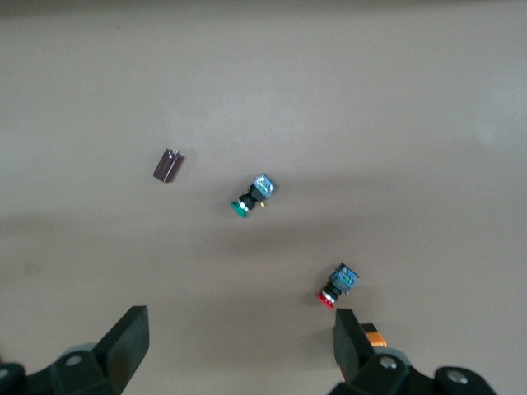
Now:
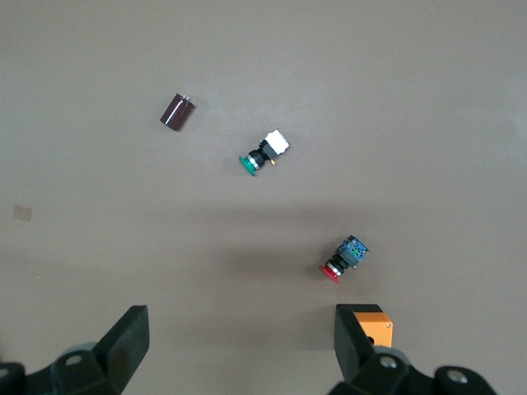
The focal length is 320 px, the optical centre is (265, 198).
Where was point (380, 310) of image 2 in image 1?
[375, 329]
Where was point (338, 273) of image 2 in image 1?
[331, 300]
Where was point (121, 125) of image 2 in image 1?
[116, 181]
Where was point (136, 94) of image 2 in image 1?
[127, 151]
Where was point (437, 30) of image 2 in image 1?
[407, 66]
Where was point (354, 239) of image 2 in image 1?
[345, 268]
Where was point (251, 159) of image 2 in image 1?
[241, 203]
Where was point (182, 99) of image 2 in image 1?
[171, 154]
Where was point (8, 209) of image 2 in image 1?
[18, 267]
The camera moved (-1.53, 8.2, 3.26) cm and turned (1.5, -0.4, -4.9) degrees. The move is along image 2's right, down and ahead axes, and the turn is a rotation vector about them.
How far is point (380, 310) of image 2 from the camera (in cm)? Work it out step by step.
Same point in image 1: (375, 329)
Lens distortion: small
Corrected for the turn = (375, 329) rotated by (-1.5, 0.4, 4.9) degrees = (367, 348)
Disparity in y = 348 - 310 = 38 px
Pixels from centre = 348 - 198 = 150 px
Depth = (focal length × move down - pixels from centre × move ahead) / disparity = (320 × 8.2 - 150 × 3.26) / 38 = (2624 - 489) / 38 = 2135 / 38 = 56.2 cm
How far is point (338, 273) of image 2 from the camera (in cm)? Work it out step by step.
Same point in image 1: (331, 300)
Lens distortion: small
Corrected for the turn = (331, 300) rotated by (-1.5, 0.4, 4.9) degrees = (325, 315)
Disparity in y = 315 - 273 = 42 px
Pixels from centre = 315 - 198 = 117 px
Depth = (focal length × move down - pixels from centre × move ahead) / disparity = (320 × 8.2 - 117 × 3.26) / 42 = (2624 - 381.42) / 42 = 2242.58 / 42 = 53.4 cm
